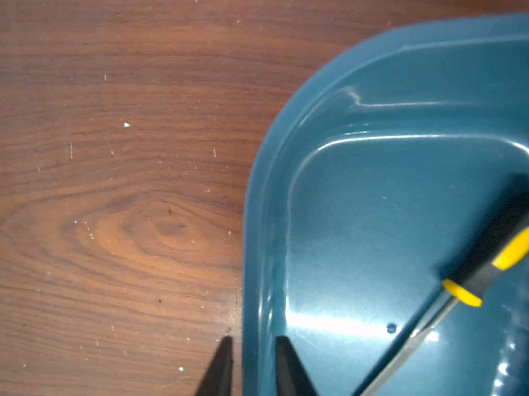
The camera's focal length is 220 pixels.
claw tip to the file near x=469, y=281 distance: 4.6 inches.
